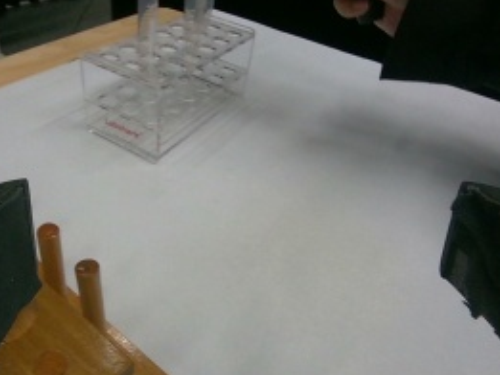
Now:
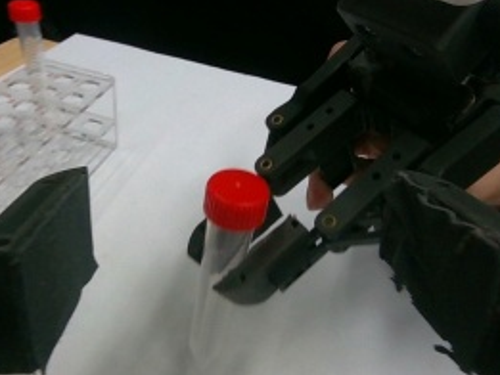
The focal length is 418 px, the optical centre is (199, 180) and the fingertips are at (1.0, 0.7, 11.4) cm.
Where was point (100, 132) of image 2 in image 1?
[233, 78]
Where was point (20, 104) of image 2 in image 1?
[179, 39]
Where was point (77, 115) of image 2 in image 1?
[220, 57]
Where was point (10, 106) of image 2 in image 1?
[172, 39]
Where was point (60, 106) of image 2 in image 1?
[210, 45]
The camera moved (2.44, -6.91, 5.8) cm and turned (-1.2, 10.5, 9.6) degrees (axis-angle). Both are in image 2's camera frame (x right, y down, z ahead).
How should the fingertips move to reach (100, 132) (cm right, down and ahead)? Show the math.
Same point in image 1: (233, 78)
Lens distortion: small
Corrected for the turn = (233, 78) rotated by (1.2, -10.5, -9.6) degrees = (138, 70)
Parallax in y = 70 - 132 = -62 px
Pixels from centre = 70 - 180 = -110 px
Depth = (focal length × move down - pixels from centre × move ahead) / parallax = (418 × (-6.91) - (-110) × 5.8) / (-62) = (-2888.38 - (-638)) / (-62) = -2250.38 / (-62) = 36.3 cm
Right of the camera = (x - centre x) × depth / focal length = (100 - 199) × 36.3 / 418 = -8.6 cm
Down from the camera = (y - centre y) × depth / focal length = (132 - 180) × 36.3 / 418 = -4.2 cm
Offset = (right, down, depth) - fingertips = (-8.6, -4.2, 36.3) - (1.0, 0.7, 11.4) = (-9.6, -4.9, 24.9) cm
Would closing now pinch that exact spot? no
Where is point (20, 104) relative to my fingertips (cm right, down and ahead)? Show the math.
Same point in image 1: (179, 39)
Lens distortion: small
Corrected for the turn = (179, 39) rotated by (1.2, -10.5, -9.6) degrees = (75, 37)
Parallax in y = 37 - 104 = -67 px
Pixels from centre = 37 - 180 = -143 px
Depth = (focal length × move down - pixels from centre × move ahead) / parallax = (418 × (-6.91) - (-143) × 5.8) / (-67) = (-2888.38 - (-829.4)) / (-67) = -2058.98 / (-67) = 30.7 cm
Right of the camera ≈ -13.3 cm
Down from the camera ≈ -5.7 cm
Offset = (right, down, depth) - fingertips = (-13.3, -5.7, 30.7) - (1.0, 0.7, 11.4) = (-14.3, -6.4, 19.3) cm
Would closing now pinch that exact spot? no
